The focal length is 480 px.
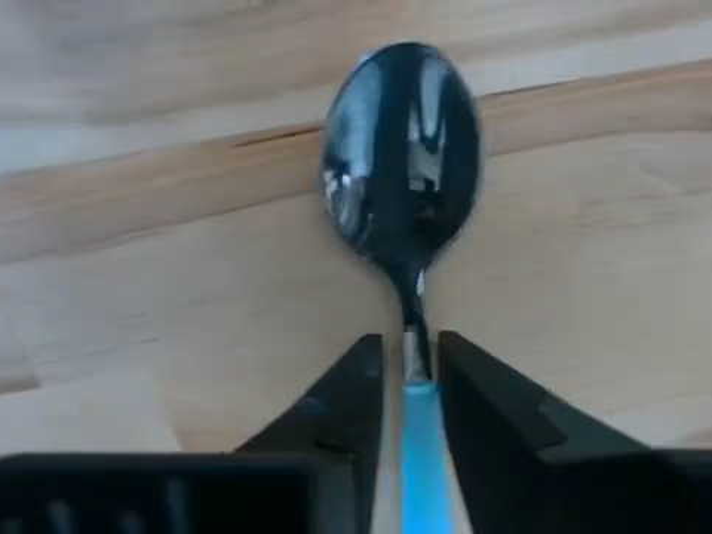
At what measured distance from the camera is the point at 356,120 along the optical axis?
0.078 m

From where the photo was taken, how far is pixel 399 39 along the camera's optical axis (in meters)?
0.077

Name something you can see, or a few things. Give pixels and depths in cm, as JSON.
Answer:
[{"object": "light-blue-handled spoon", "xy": [402, 193], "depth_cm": 8.1}]

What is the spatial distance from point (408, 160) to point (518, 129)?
0.023 metres

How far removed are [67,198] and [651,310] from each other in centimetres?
12.4

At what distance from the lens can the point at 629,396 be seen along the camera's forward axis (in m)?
0.121

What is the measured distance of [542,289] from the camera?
10.3cm

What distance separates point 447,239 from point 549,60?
0.037 metres

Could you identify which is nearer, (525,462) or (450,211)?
(525,462)

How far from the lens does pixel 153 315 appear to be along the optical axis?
0.306 ft

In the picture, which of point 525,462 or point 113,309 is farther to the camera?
point 113,309

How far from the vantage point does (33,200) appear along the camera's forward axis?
82 millimetres

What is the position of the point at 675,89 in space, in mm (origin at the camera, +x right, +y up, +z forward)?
(62, 34, 91)

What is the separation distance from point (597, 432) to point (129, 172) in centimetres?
8.2

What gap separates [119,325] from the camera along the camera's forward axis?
0.306 ft

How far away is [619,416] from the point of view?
0.123 metres

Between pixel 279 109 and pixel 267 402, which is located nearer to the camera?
pixel 279 109

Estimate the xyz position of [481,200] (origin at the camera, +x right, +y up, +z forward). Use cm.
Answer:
(2.4, 1.2, 9.0)
